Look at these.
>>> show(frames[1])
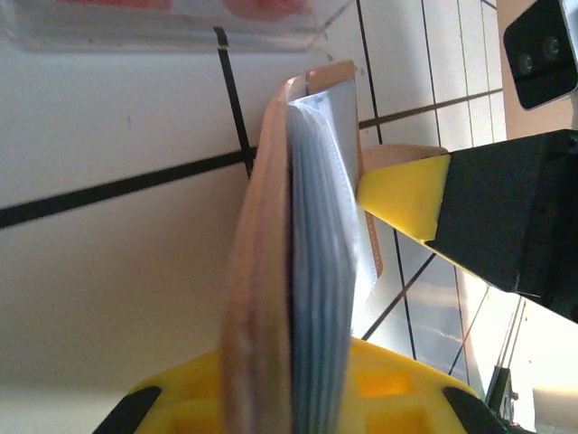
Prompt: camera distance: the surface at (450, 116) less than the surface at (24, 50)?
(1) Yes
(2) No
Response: (2)

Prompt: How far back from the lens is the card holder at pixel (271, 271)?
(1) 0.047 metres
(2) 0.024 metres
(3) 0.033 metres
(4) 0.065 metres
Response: (4)

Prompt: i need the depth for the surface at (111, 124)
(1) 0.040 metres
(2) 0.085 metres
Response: (2)

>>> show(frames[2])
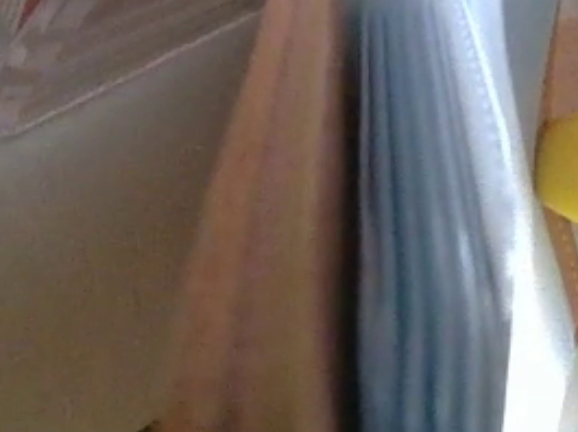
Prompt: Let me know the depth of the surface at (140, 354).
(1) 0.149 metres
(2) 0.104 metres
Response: (2)

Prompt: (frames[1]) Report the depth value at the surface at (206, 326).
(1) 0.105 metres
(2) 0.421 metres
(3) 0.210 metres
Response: (1)

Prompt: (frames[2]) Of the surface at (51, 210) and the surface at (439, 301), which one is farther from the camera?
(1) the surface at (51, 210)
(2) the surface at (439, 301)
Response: (1)

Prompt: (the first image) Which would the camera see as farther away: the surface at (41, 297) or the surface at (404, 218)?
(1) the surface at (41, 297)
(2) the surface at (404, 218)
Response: (2)

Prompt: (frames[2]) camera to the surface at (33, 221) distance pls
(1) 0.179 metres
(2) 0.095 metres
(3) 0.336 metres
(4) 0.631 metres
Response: (2)

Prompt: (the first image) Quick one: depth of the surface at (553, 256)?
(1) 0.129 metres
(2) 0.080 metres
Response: (1)

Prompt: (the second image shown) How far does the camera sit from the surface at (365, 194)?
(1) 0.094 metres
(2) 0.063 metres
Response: (2)

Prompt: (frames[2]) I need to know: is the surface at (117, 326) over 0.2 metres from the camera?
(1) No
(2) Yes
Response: (1)

